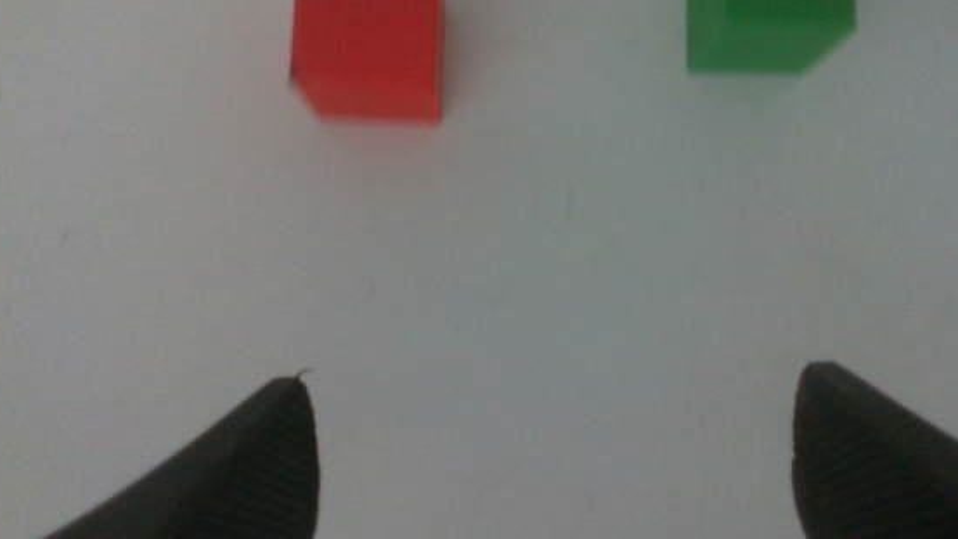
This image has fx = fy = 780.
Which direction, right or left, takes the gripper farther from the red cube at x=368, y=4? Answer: right
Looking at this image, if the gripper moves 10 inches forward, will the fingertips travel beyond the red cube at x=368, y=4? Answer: Yes.
